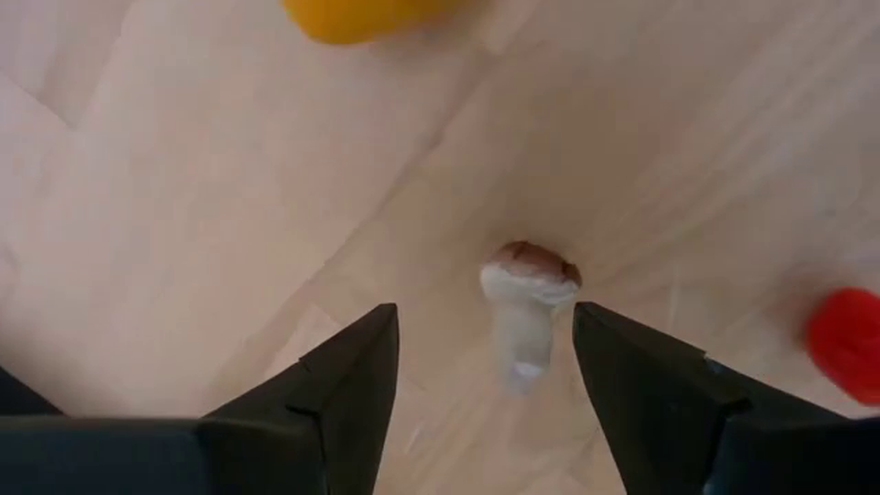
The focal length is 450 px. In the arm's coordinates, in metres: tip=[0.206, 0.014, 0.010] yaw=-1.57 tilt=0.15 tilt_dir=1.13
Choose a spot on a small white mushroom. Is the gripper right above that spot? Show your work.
Small white mushroom: pixel (530, 281)
Spot straight below the gripper: (486, 317)
Error right in the image ≈ 0.011 m
Error up in the image ≈ 0.011 m
Image right, in the arm's axes = (cos(yaw), sin(yaw)) = (cos(-1.57), sin(-1.57)) = (0.001, -1.000)
Image up, in the arm's axes = (-sin(yaw), cos(yaw)) = (1.000, 0.001)
Move = error right × image right + error up × image up = 0.011 × (0.001, -1.000) + 0.011 × (1.000, 0.001) = (0.011, -0.011) m
New position = tip + move = (0.206, 0.014) + (0.011, -0.011) = (0.217, 0.003) m
Distance to move = √(0.011² + (-0.011)²) = 0.016 m
Lined up (within 0.02 m)? 0.016 < 0.02, so yes
